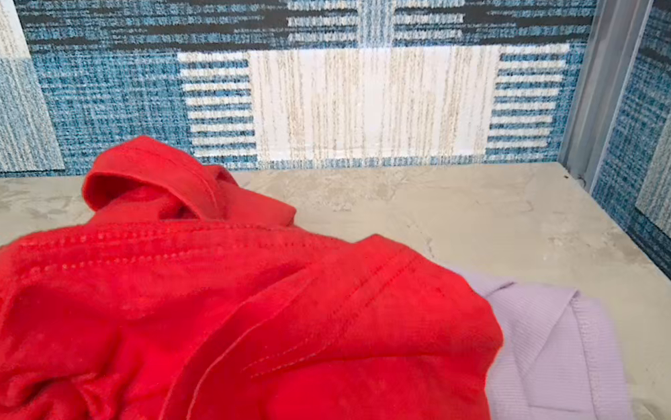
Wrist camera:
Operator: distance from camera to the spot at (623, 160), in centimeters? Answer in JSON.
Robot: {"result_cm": 45.7}
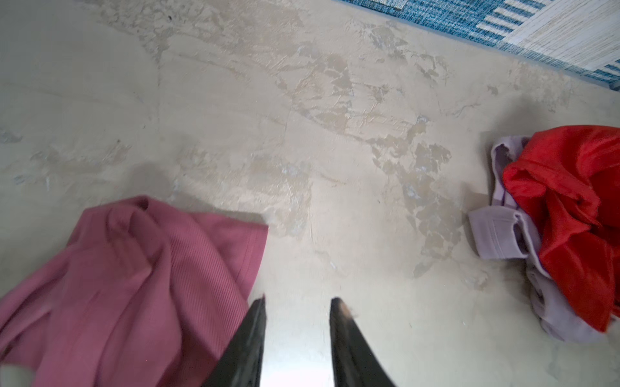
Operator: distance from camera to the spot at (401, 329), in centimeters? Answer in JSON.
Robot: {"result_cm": 25.2}
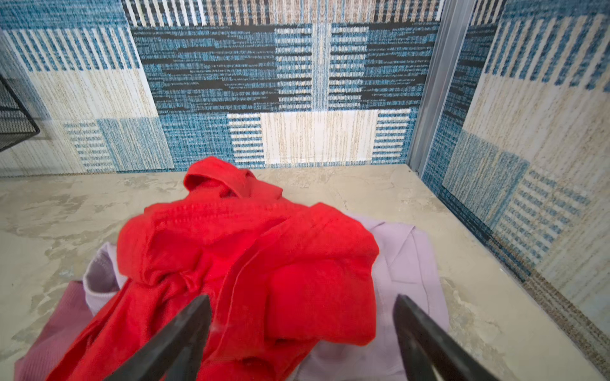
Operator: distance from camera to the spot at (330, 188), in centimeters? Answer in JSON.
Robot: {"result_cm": 40.6}
